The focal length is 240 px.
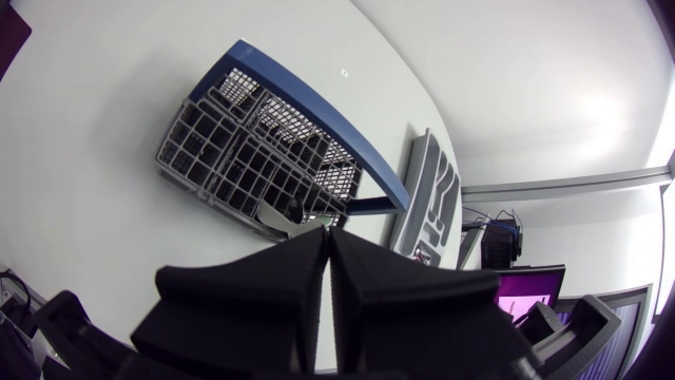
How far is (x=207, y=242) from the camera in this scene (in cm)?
28.5

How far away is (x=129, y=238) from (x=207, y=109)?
0.198 m

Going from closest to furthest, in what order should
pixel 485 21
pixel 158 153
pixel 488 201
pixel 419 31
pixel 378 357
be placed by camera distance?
1. pixel 378 357
2. pixel 158 153
3. pixel 485 21
4. pixel 419 31
5. pixel 488 201

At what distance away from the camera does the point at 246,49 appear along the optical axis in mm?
128

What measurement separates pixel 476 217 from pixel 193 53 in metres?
1.630

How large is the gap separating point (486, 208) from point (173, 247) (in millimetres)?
1575

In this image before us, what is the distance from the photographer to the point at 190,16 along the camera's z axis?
11.02 inches

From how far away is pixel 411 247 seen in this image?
554 mm

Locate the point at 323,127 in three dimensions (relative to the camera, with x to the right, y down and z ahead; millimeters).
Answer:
(-3, -30, 157)

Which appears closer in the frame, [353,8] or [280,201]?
[280,201]

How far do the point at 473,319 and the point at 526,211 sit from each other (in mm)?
1947

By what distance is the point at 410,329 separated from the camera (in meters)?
0.033

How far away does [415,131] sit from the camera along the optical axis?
0.681 m

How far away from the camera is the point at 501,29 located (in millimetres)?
451

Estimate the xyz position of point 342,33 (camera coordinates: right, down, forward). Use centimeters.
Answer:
(3.6, -33.8, 51.2)

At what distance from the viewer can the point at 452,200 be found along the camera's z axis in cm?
73.8

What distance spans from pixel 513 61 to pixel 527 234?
1.823 meters

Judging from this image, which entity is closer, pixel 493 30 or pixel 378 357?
pixel 378 357

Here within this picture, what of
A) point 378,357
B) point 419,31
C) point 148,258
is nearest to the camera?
point 378,357

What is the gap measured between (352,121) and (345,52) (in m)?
0.175

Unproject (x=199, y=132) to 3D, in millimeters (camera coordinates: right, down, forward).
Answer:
(-115, -36, 191)

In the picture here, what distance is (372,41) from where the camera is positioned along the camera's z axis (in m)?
0.595

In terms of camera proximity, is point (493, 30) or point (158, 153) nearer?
point (158, 153)
